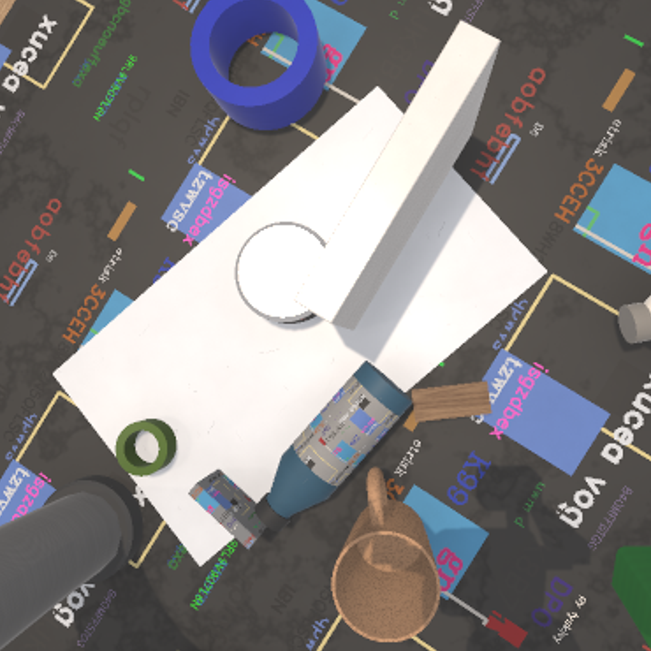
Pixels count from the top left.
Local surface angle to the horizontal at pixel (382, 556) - 0 degrees
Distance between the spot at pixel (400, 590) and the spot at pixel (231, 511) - 14.8 cm
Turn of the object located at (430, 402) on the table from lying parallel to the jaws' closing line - 7 degrees
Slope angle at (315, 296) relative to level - 0 degrees
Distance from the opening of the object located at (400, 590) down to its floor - 9.2 cm
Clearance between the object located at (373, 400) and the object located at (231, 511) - 0.8 cm
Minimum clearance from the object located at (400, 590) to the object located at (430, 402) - 5.1 cm
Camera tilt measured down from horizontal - 81 degrees
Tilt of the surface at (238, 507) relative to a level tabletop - 89 degrees
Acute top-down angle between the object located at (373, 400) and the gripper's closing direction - 48 degrees
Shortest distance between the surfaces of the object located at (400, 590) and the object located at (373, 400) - 1.1 cm
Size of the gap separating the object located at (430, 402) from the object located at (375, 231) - 7.1 cm
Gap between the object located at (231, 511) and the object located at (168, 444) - 3.9 cm
